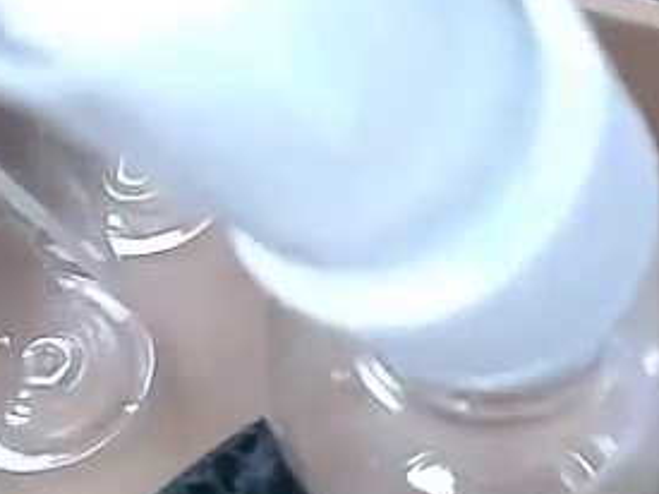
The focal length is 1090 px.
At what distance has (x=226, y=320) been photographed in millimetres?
201

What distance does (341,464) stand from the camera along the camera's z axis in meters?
0.111

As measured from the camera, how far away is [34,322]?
0.203m

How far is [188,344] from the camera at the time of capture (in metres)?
0.199

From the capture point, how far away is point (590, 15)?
0.167m

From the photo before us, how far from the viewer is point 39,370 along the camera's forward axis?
7.83 inches

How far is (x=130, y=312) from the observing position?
0.202m

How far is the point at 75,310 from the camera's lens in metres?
0.203

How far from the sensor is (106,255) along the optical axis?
209 millimetres
